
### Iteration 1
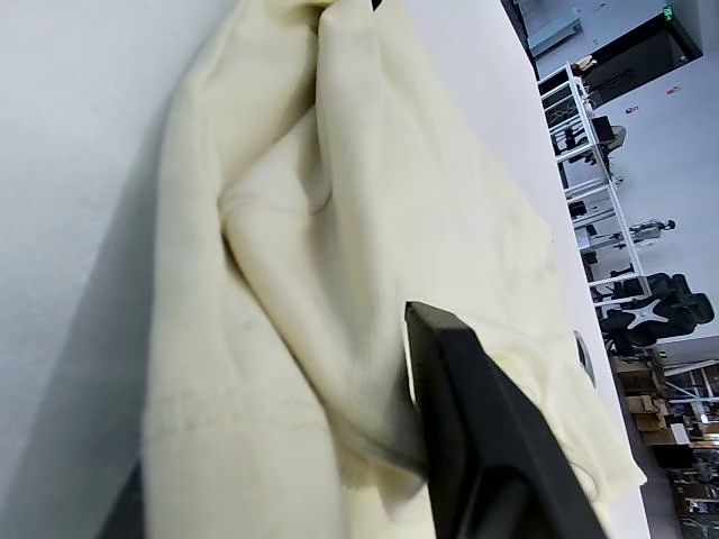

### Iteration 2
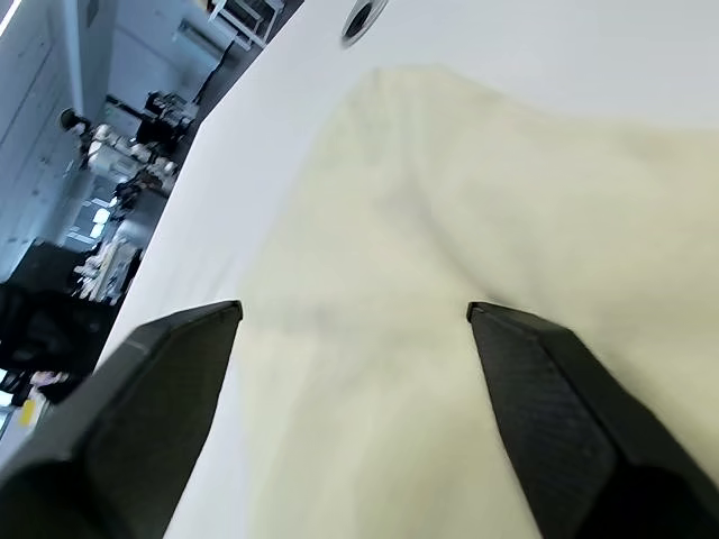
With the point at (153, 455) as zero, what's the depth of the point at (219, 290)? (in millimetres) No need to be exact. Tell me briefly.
by 277 mm
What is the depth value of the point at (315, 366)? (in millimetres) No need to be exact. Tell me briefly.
About 177 mm.
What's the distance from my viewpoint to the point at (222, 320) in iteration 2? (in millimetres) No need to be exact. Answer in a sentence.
It's 91 mm away.
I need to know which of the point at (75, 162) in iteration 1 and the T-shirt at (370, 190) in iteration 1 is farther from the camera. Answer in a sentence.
The T-shirt at (370, 190) in iteration 1 sits farther back.
